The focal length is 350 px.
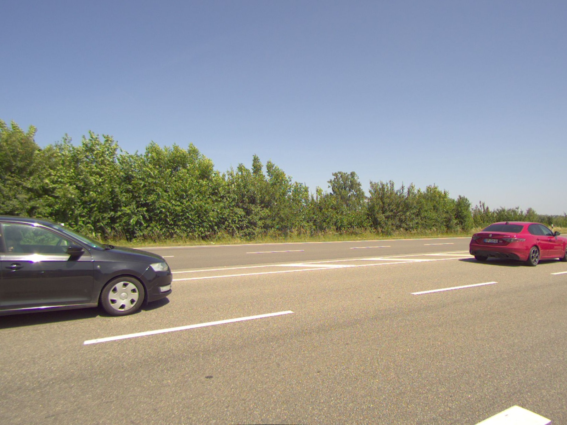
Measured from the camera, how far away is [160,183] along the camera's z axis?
65.7ft

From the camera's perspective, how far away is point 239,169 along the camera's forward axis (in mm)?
23838

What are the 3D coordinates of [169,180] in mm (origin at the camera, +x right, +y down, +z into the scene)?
(-6675, -1791, 20283)

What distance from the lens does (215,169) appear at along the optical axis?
24336 millimetres

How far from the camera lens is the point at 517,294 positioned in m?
6.92

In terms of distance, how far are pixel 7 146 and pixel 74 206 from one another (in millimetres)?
3944

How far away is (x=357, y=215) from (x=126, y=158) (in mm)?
18258

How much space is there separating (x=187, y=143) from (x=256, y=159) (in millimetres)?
5973

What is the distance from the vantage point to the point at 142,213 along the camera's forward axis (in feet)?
64.0

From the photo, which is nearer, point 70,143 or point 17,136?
point 17,136

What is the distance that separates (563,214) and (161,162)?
61.1 m

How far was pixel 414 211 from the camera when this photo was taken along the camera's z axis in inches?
1322

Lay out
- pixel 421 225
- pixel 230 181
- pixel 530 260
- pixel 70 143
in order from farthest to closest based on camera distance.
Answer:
pixel 421 225
pixel 230 181
pixel 70 143
pixel 530 260

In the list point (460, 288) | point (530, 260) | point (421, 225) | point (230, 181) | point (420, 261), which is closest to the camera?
point (460, 288)

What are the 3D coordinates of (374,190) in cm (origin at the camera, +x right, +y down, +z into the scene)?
(767, -178, 2989)

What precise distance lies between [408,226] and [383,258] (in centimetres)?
2045

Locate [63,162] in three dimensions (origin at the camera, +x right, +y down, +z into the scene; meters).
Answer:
(-11.75, -2.60, 18.27)

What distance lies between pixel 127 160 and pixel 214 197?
18.9 feet

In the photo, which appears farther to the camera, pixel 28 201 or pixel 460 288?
pixel 28 201

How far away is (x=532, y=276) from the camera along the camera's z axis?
9.39 meters

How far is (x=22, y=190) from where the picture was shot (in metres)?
16.8

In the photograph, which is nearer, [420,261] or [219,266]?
[219,266]

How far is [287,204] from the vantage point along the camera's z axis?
1037 inches
